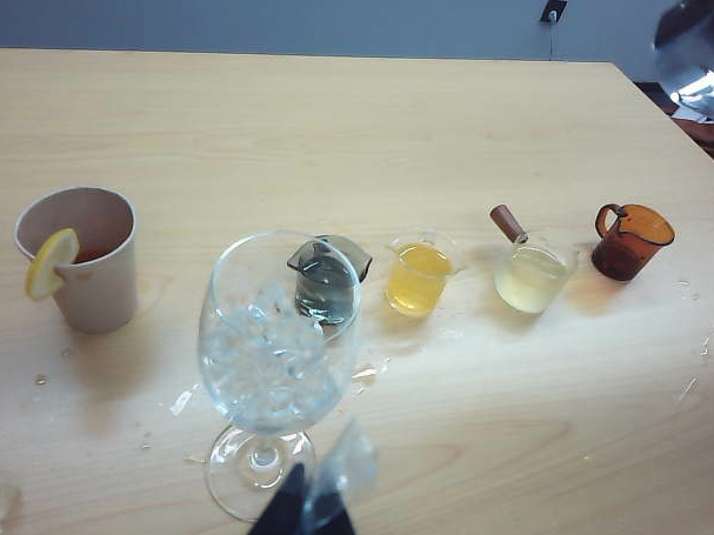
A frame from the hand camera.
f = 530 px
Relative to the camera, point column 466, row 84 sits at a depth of 79 cm.
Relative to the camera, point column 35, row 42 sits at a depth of 158 cm.
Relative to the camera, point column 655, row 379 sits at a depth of 49 cm.
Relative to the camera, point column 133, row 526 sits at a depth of 34 cm.
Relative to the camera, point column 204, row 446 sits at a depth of 38 cm.
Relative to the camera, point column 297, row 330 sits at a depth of 24 cm.
